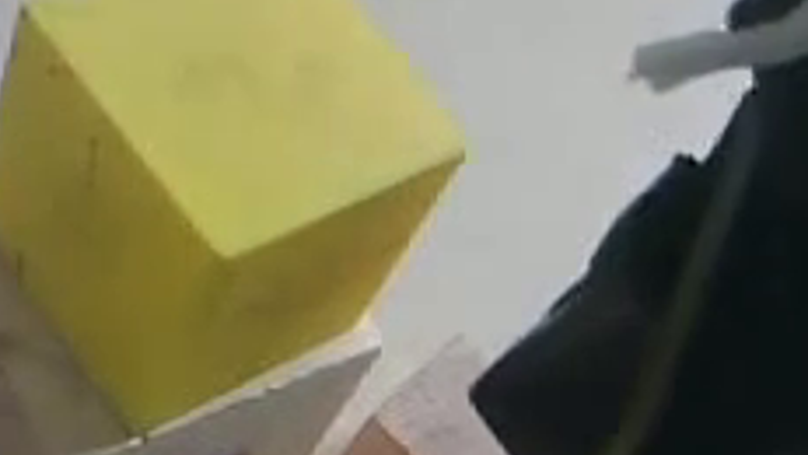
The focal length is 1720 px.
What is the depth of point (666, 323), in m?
0.279
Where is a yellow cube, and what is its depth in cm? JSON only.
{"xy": [215, 162], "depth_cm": 29.4}
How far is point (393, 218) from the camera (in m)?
0.319
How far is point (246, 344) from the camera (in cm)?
32.9
